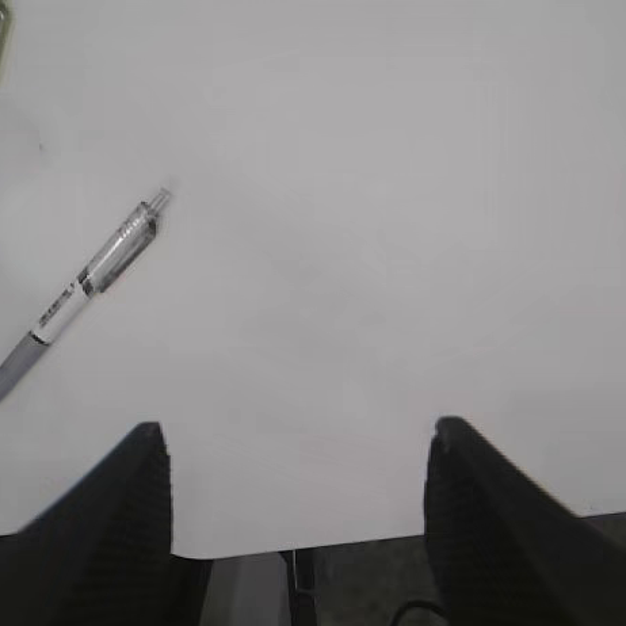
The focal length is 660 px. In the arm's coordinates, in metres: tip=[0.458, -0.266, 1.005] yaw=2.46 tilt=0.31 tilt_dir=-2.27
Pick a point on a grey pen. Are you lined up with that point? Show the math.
Grey pen: pixel (69, 305)
Spot straight below the gripper: (285, 297)
Offset right in the picture ≈ -0.105 m
Offset up in the picture ≈ -0.002 m
Picture right, in the arm's axes = (cos(yaw), sin(yaw)) = (cos(2.46), sin(2.46)) = (-0.777, 0.630)
Picture up, in the arm's axes = (-sin(yaw), cos(yaw)) = (-0.630, -0.777)
Move = offset right × picture right + offset up × picture up = -0.105 × (-0.777, 0.630) + (-0.002) × (-0.630, -0.777) = (0.083, -0.065) m
Target = tip + move = (0.458, -0.266) + (0.083, -0.065) = (0.541, -0.331) m
Length of the move = √(0.083² + (-0.065)²) = 0.105 m
Lined up (within 0.02 m)? 0.105 ≥ 0.02, so no
